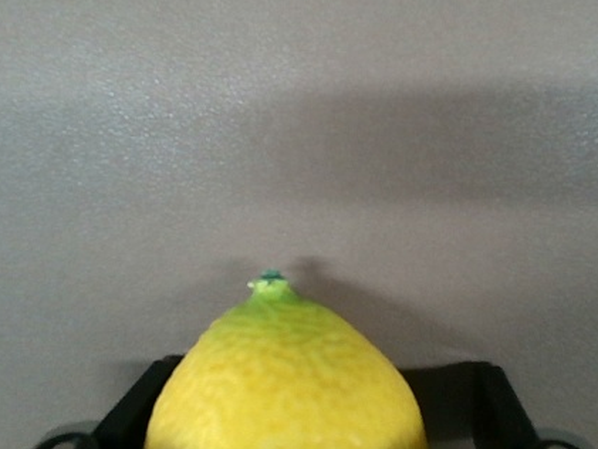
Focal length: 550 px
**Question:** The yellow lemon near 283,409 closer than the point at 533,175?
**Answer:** Yes

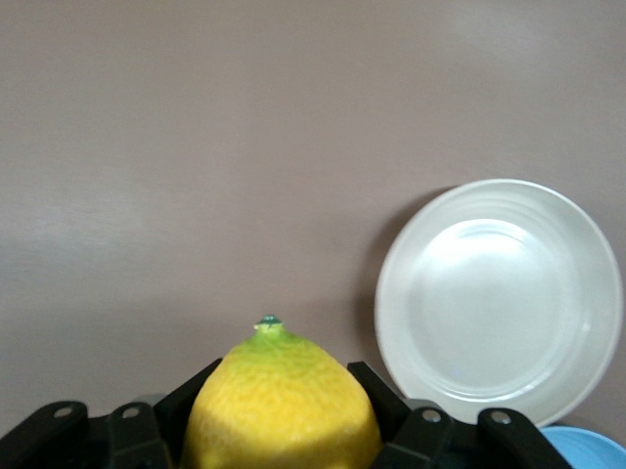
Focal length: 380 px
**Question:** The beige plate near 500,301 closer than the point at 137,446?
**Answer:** No

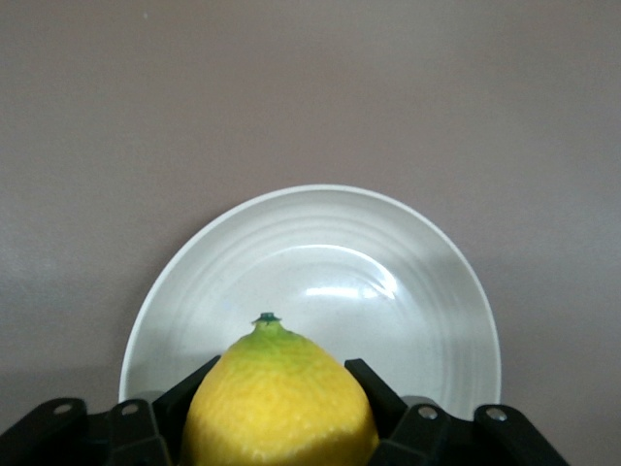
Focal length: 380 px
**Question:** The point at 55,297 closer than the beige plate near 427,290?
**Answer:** Yes

